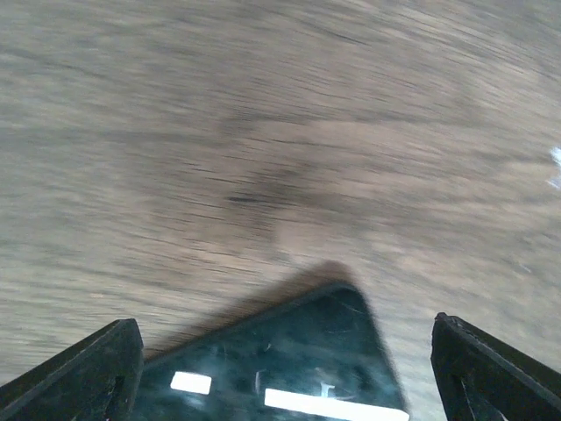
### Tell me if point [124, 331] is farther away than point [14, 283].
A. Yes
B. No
B

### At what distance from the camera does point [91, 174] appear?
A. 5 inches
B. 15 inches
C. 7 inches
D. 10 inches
A

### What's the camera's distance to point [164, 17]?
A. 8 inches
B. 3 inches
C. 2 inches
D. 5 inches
D

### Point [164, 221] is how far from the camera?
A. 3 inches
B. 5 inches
B

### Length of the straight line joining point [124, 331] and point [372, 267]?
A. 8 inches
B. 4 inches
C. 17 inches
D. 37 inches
B

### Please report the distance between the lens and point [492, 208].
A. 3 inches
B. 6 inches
B

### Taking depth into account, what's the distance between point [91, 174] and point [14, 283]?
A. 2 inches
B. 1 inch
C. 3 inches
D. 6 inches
A

